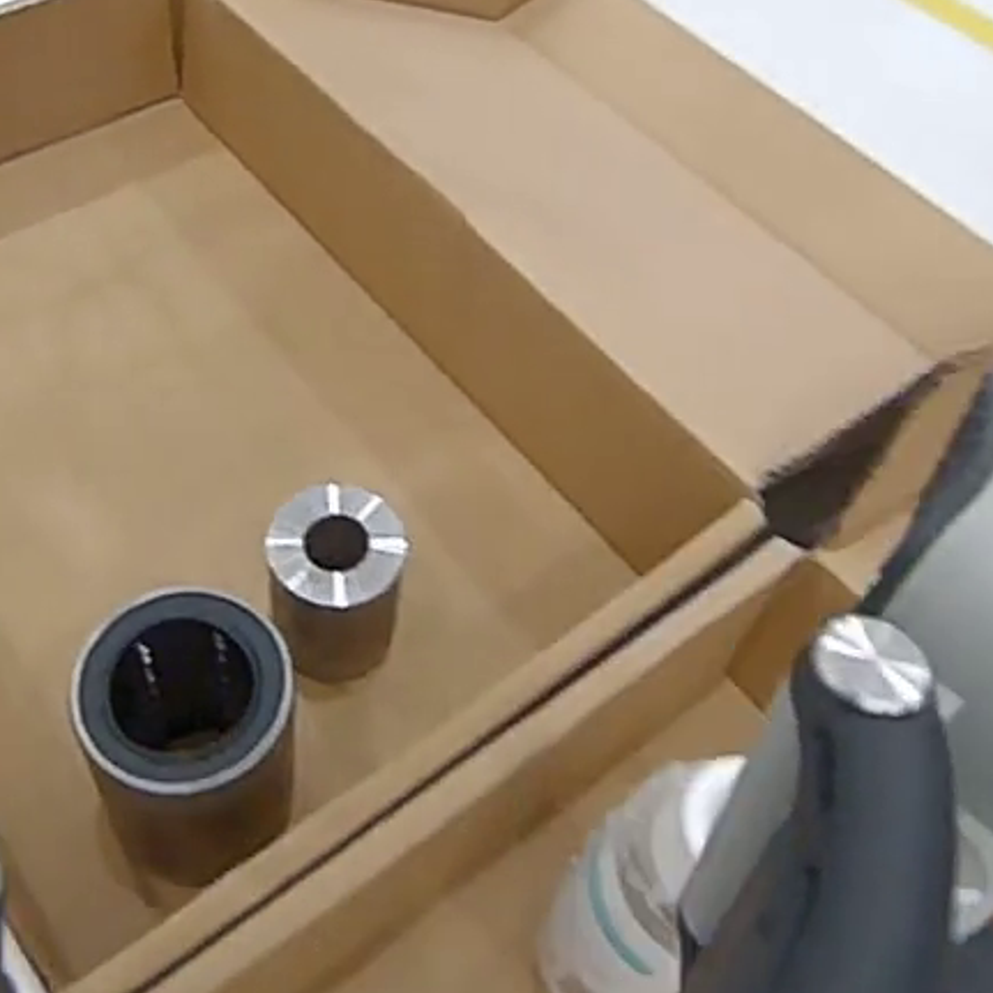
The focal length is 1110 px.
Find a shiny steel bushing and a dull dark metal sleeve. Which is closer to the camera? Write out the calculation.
Shiny steel bushing: pixel (339, 623), depth ≈ 29.9 cm
Dull dark metal sleeve: pixel (183, 812), depth ≈ 25.3 cm
Comparison: 25.3 < 29.9
Closer to the camera: dull dark metal sleeve
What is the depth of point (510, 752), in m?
0.256
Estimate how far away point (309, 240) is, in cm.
44.3
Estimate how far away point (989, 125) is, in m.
1.662
